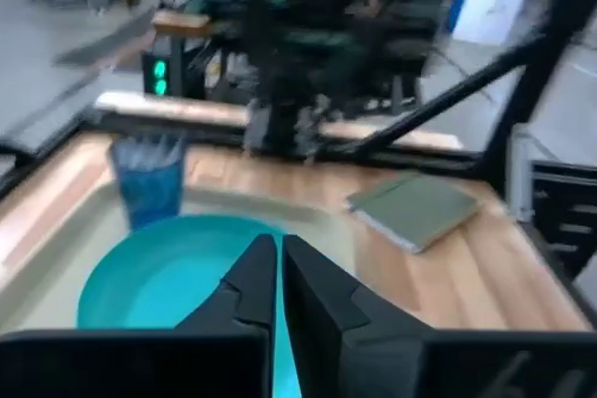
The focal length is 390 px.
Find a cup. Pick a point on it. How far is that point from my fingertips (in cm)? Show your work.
Where the fingertips would meet: pixel (288, 254), depth ≈ 11.0 cm
Cup: pixel (148, 155), depth ≈ 45.7 cm
Ahead = object depth - fingertip depth = 45.7 - 11.0 = 34.7 cm
Right of the fingertips ≈ -13.4 cm
Down from the fingertips ≈ -5.7 cm
Straight-line distance = sqrt(ahead^2 + right^2 + down^2) = sqrt(34.7^2 + (-13.4)^2 + (-5.7)^2) = 37.6 cm
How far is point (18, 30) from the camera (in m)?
4.009
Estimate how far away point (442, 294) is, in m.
0.443
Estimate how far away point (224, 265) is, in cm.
44.4
